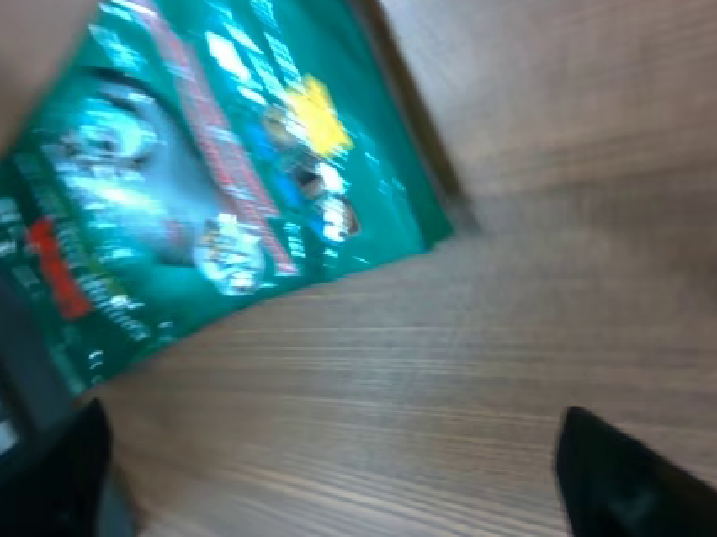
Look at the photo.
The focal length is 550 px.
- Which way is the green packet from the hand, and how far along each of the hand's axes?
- 0.044 meters left, 0.007 meters up and 0.111 meters forward.
